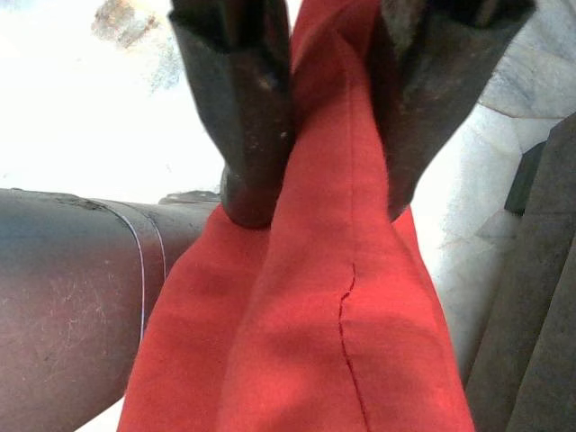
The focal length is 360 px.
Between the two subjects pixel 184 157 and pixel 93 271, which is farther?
pixel 184 157

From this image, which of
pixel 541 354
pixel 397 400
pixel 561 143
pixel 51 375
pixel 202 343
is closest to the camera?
pixel 397 400

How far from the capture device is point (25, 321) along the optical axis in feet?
0.307

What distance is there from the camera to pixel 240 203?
0.277 feet

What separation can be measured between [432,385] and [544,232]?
60.8cm

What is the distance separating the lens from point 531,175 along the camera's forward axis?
0.641 meters

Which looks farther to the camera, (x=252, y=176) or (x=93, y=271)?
(x=93, y=271)

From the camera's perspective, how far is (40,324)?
96 millimetres

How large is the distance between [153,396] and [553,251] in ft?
1.911

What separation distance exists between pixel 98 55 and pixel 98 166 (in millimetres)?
200

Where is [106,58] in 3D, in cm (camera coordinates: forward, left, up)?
(63.4, 33.1, 29.2)

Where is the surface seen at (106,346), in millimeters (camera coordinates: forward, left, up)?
(114, 59, -41)

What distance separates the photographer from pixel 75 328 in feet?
0.343

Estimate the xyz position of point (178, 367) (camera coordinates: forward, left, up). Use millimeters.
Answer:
(77, 24, -32)

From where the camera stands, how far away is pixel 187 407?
80 mm

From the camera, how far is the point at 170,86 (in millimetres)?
641

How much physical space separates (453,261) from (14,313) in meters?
0.720

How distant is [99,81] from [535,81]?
2.761 feet

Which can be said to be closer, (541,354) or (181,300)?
(181,300)

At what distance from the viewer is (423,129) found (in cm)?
5.5

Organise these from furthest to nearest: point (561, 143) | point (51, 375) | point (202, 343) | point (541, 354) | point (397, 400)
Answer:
point (561, 143)
point (541, 354)
point (51, 375)
point (202, 343)
point (397, 400)

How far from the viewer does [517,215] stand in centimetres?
70.0

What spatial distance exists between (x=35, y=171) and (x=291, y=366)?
2.478 feet
